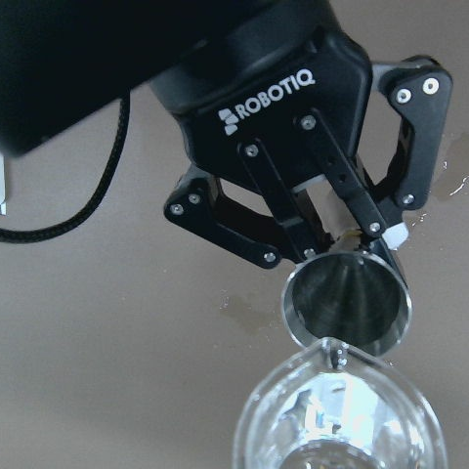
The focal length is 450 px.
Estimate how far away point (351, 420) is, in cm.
14.9
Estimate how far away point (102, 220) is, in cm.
46.7
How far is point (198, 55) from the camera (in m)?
0.166
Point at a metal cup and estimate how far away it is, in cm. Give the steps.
Position in the image: (345, 295)
Opposite edges: (282, 292), (411, 308)
Size in the image = √((411 − 282)² + (308 − 292)²) = 130 px
Real size ≈ 5.9 cm
Depth = focal length × real size ÷ size in the image = 450 × 5.9 ÷ 130 = 20.4 cm
